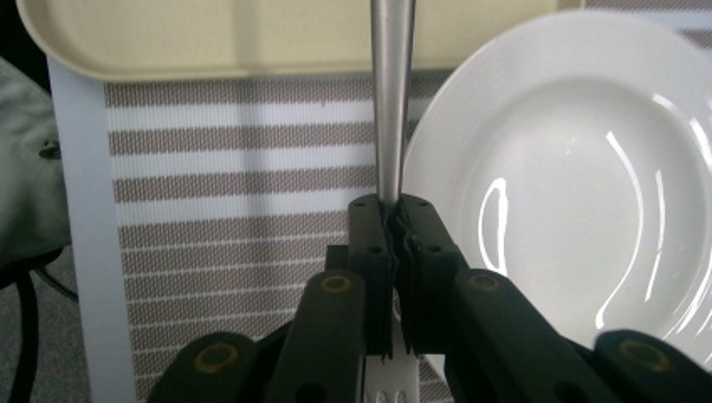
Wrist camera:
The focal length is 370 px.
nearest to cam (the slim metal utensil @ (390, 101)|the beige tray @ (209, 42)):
the slim metal utensil
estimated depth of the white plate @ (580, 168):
20 centimetres
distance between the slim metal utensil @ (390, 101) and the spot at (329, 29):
12 centimetres
